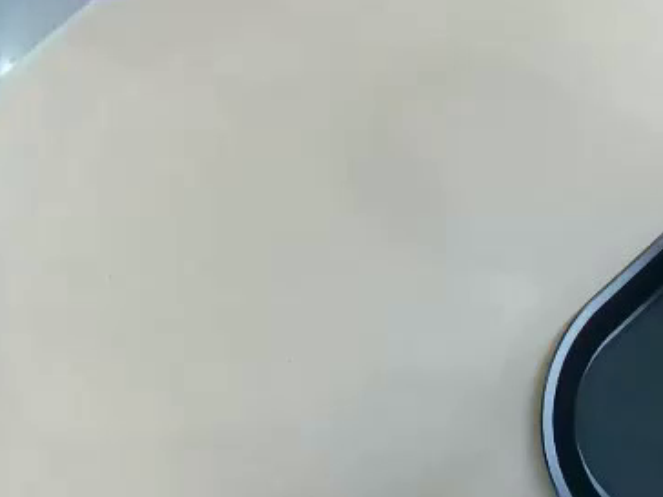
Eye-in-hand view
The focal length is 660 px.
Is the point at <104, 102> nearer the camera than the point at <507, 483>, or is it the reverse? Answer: point at <507, 483>
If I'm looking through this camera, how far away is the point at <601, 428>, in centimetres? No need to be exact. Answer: 22
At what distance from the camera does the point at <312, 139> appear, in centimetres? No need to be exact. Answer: 27
